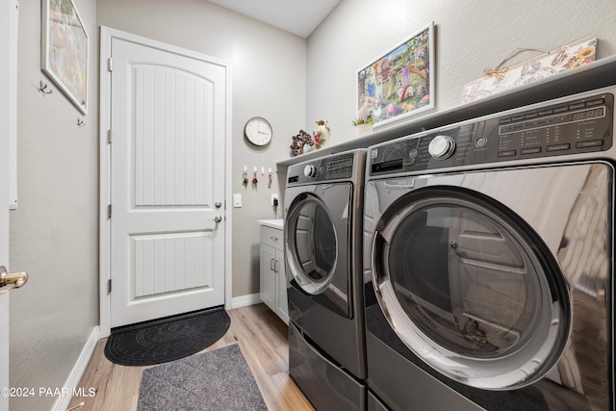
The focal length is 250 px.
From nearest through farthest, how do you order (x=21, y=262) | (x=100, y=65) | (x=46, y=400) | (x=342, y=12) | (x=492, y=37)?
(x=21, y=262) → (x=46, y=400) → (x=492, y=37) → (x=100, y=65) → (x=342, y=12)

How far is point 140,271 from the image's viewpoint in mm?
1996

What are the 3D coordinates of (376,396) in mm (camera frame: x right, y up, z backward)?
(251, -695, -923)

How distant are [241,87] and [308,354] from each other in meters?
2.28

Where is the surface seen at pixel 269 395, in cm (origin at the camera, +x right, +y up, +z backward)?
(-20, -99, -132)

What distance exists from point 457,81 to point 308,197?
1.05m

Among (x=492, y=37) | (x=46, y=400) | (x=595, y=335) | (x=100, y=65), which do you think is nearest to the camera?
(x=595, y=335)

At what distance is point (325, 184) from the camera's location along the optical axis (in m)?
1.11

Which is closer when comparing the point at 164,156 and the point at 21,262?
the point at 21,262

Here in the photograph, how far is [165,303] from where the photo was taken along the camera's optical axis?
82.0 inches

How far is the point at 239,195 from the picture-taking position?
2.38m

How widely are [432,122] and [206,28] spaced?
2.19 meters

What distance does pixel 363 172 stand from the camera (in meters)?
0.99

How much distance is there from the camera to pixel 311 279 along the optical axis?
4.21 feet

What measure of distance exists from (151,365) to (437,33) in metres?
2.62

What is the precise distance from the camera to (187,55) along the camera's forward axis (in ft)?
7.07

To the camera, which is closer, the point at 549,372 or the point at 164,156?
the point at 549,372

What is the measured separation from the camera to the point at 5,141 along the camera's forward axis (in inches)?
21.8

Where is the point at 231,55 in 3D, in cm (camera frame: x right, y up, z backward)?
(-71, 140, -236)

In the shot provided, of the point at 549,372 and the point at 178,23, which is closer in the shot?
the point at 549,372

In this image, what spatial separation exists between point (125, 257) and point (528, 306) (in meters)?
2.35

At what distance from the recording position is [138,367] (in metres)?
1.53

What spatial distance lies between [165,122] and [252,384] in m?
1.99
